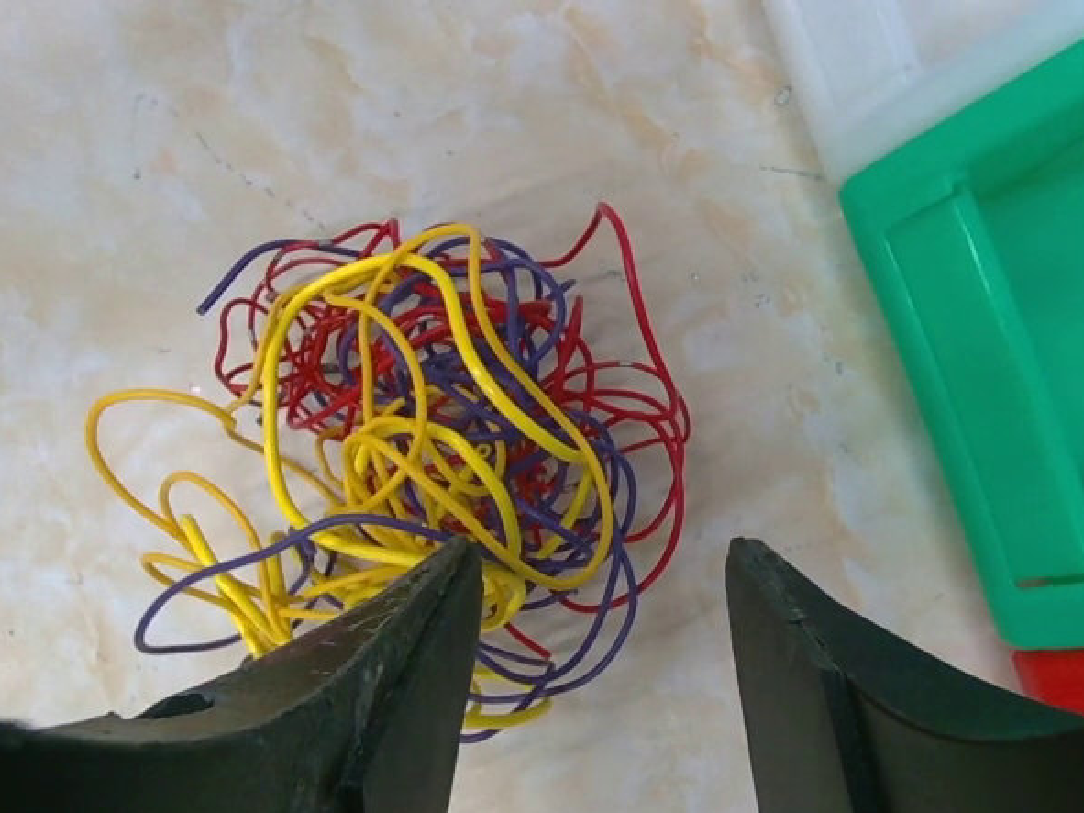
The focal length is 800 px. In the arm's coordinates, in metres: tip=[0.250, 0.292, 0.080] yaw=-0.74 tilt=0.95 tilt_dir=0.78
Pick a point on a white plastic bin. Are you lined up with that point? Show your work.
White plastic bin: pixel (894, 63)
Going straight down, the gripper lands at: (601, 549)
Gap right in the picture ≈ 0.064 m
Gap up in the picture ≈ 0.109 m
Picture right, in the arm's axes = (cos(yaw), sin(yaw)) = (cos(-0.74), sin(-0.74)) = (0.738, -0.674)
Picture up, in the arm's axes = (-sin(yaw), cos(yaw)) = (0.674, 0.738)
Move = gap right × picture right + gap up × picture up = 0.064 × (0.738, -0.674) + 0.109 × (0.674, 0.738) = (0.121, 0.037) m
Goal = tip + move = (0.250, 0.292) + (0.121, 0.037) = (0.371, 0.329) m
Distance to move = √(0.121² + 0.037²) = 0.127 m
Lined up (within 0.02 m)? 0.127 ≥ 0.02, so no
